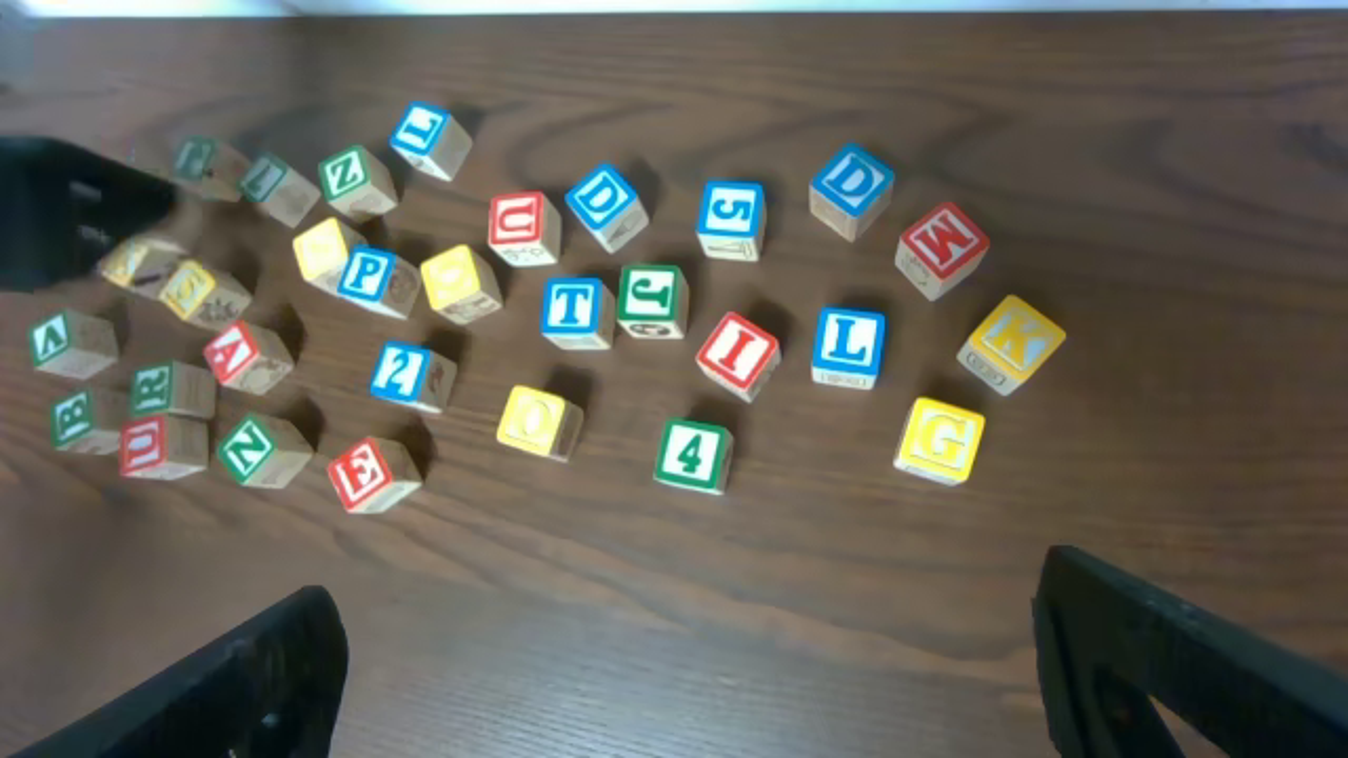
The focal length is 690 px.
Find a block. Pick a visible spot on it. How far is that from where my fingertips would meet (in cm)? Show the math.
Where the fingertips would meet: at (665, 627), depth: about 9.5 cm
Block: at (1018, 337), depth: about 30.2 cm
Forward = object depth - fingertip depth = 30.2 - 9.5 = 20.7 cm
Right of the fingertips: about 15.6 cm
Down from the fingertips: about -5.2 cm
Total distance = sqrt(forward^2 + right^2 + down^2) = sqrt(20.7^2 + 15.6^2 + (-5.2)^2) = 26.4 cm
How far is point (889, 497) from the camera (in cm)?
32.6
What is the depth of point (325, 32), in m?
0.474
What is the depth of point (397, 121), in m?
0.442
